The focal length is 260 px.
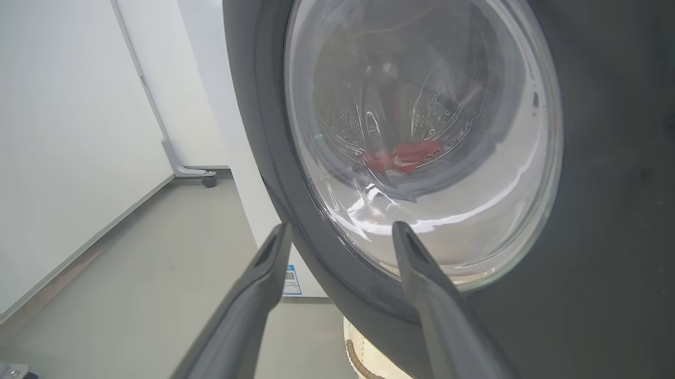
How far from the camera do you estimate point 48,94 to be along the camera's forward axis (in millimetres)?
667

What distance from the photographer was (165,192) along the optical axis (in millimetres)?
1112

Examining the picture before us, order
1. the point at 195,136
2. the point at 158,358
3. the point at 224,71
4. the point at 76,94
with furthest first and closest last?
the point at 195,136
the point at 76,94
the point at 158,358
the point at 224,71

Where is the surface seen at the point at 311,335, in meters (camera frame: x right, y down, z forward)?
(-0.048, 0.308, 0.536)

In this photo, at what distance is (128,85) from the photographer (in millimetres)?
884

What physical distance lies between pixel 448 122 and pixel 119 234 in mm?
1087

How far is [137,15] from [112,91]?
265 mm

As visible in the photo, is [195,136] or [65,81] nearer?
[65,81]

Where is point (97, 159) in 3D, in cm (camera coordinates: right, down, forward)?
(-76.4, -9.0, 81.2)

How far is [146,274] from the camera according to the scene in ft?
2.374

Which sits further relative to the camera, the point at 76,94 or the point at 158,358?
the point at 76,94

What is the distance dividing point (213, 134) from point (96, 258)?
560mm

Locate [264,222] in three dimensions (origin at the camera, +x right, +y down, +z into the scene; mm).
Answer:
(-130, 68, 481)

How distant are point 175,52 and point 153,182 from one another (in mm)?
506

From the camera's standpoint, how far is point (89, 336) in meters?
0.571

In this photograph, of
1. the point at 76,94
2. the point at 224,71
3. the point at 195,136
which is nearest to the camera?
the point at 224,71

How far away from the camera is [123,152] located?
894mm

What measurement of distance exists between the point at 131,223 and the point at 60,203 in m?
0.237

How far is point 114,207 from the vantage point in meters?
0.889

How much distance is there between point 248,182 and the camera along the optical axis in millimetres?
434

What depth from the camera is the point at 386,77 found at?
1.286 ft

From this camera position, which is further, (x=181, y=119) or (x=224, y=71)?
(x=181, y=119)

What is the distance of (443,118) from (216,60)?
34.0cm
